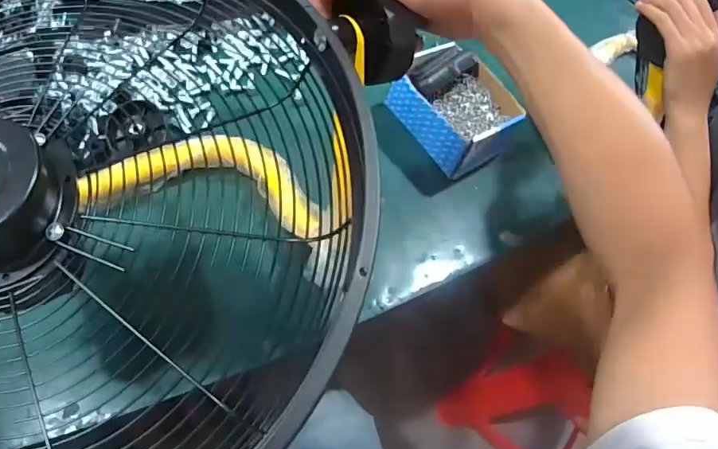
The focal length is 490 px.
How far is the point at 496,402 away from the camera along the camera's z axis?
1250 mm

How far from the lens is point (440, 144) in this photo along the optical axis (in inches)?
21.84

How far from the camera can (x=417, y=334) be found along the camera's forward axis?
1354 millimetres

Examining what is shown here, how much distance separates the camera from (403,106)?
562 millimetres

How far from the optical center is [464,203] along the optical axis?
552 mm

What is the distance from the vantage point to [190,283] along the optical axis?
45.3 centimetres

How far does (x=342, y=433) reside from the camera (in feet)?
1.868

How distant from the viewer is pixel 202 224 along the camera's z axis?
0.474 meters
